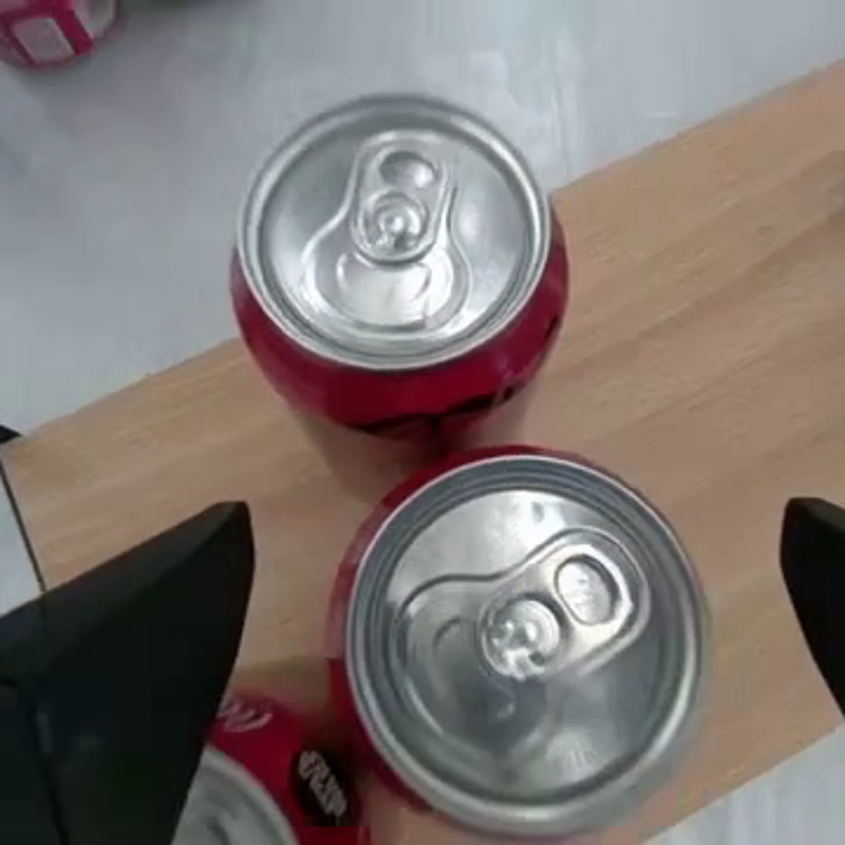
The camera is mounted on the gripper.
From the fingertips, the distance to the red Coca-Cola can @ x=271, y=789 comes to 0.05 m.
